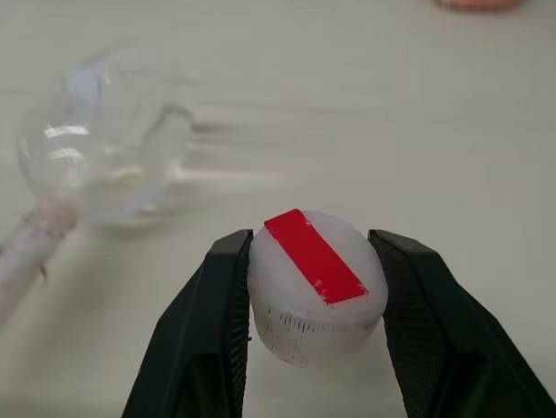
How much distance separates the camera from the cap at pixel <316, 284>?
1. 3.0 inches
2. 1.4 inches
1
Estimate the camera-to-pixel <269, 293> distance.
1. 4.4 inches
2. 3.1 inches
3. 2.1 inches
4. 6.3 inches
2
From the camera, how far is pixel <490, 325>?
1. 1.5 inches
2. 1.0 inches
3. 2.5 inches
3
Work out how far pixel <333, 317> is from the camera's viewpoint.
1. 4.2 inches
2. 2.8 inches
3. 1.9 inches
2
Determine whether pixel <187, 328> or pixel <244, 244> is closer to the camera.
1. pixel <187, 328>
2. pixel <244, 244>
1
